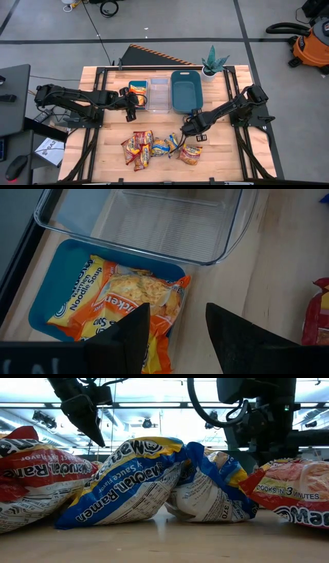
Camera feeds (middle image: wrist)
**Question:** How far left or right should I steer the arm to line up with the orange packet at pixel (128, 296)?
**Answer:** 0.049 metres to the left.

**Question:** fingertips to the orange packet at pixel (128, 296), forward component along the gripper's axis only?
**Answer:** About 0.061 metres.

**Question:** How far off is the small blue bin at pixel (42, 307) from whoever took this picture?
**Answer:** About 0.219 metres.

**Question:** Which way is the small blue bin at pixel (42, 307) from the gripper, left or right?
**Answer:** Left.

